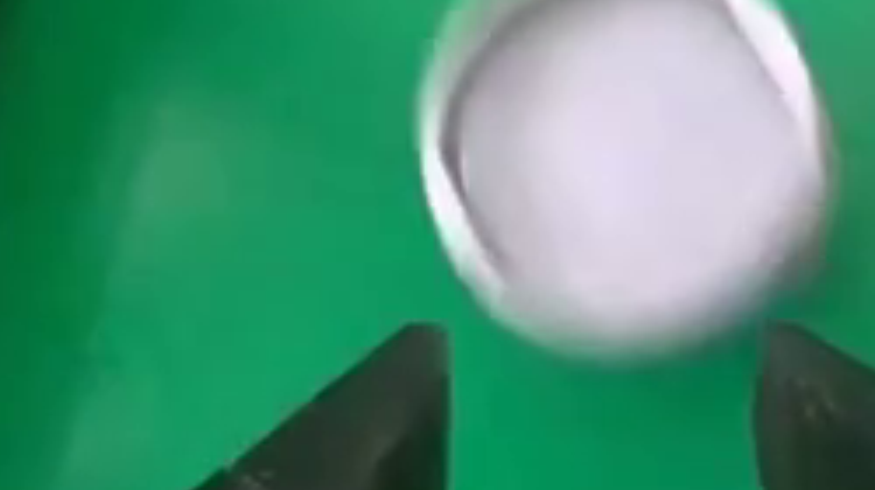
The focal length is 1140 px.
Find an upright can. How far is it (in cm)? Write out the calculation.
Pixel: (624, 187)
Edges: (428, 202), (809, 75)
Apparent size = sqrt((809 - 428)**2 + (202 - 75)**2) = 402 px
Real size ~ 6.0 cm
Depth = focal length * real size / apparent size = 1140 * 6.0 / 402 = 17.0 cm
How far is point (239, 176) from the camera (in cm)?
23.6
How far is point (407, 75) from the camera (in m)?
0.22
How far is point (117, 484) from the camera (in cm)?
23.7
